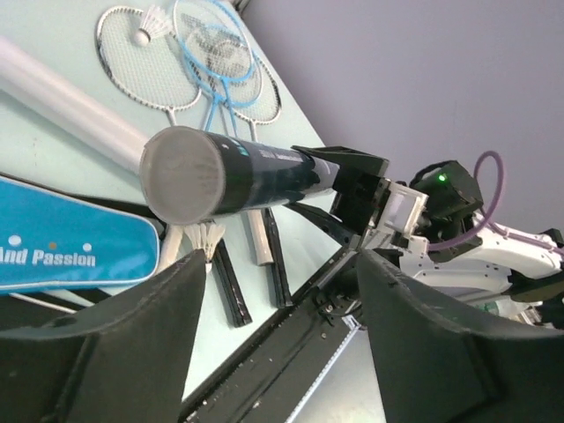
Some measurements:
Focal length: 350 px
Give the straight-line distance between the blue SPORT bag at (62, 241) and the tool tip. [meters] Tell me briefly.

That's about 0.406 meters.

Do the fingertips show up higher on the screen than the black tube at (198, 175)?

No.

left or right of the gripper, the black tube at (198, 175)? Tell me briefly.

It's left for the black tube at (198, 175).

